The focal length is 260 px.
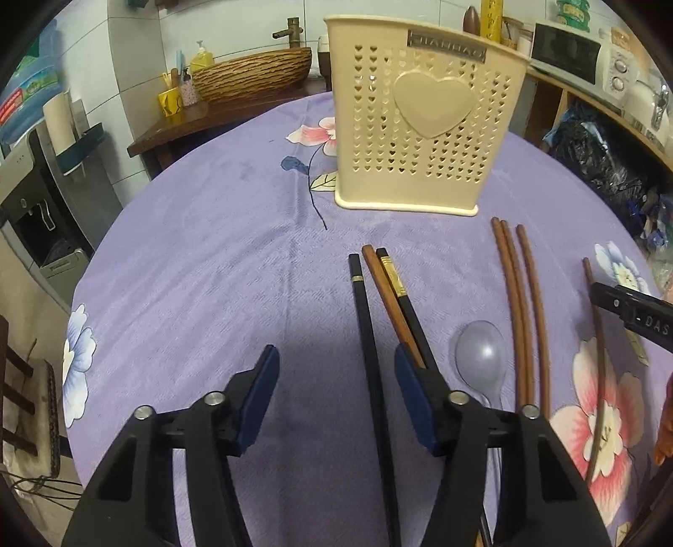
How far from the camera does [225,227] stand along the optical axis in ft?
0.650

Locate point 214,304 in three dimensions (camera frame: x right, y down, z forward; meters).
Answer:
(-0.079, 0.014, 0.153)

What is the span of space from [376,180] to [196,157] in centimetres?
27.5

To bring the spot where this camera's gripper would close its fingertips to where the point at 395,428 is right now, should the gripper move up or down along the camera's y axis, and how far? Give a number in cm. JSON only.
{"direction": "down", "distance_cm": 3.6}

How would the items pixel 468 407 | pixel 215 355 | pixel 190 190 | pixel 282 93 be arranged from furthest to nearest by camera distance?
1. pixel 282 93
2. pixel 190 190
3. pixel 215 355
4. pixel 468 407

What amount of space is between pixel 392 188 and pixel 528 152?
14.36 inches

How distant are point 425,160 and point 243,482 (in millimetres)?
233

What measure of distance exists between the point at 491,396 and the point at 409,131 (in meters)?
0.175

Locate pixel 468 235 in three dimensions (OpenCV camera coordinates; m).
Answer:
(0.108, -0.038, 0.190)

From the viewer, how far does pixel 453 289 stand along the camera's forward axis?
0.521 feet

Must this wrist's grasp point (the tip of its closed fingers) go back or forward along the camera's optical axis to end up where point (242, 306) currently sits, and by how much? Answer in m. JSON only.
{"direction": "forward", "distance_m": 0.022}

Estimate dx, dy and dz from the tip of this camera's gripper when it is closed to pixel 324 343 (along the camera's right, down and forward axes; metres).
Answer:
(-0.006, -0.001, 0.008)

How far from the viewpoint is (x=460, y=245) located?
0.184 metres

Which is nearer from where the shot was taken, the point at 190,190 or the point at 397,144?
the point at 397,144

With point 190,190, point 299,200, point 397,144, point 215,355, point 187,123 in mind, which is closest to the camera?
point 215,355

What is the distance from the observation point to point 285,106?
37.0 centimetres

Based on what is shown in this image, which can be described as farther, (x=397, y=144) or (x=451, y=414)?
(x=397, y=144)

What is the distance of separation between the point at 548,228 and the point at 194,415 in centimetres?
31.7

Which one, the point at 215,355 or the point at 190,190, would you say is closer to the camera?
the point at 215,355

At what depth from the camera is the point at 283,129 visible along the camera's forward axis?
33.1 centimetres

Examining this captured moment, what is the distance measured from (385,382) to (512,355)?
0.084 metres

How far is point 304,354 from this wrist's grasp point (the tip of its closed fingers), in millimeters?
18

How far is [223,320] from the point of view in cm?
14.6

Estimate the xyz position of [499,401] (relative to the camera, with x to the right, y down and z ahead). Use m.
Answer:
(0.090, 0.066, 0.111)

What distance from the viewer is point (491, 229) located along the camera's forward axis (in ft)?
0.643

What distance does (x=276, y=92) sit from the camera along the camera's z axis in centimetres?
57.1

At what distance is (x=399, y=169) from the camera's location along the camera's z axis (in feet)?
0.597
